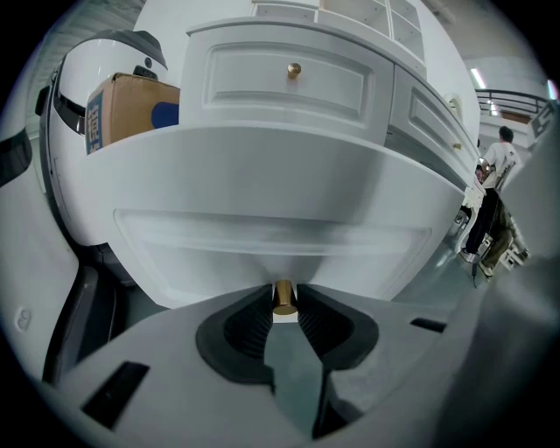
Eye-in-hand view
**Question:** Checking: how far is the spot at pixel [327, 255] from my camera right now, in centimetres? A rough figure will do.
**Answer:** 12 centimetres

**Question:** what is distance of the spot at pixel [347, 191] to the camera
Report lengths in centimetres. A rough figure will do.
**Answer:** 9 centimetres

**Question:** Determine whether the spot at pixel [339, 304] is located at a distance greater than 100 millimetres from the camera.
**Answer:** no

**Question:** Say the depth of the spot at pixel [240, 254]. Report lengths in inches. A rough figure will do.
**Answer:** 4 inches

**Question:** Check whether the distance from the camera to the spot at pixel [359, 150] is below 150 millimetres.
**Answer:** yes

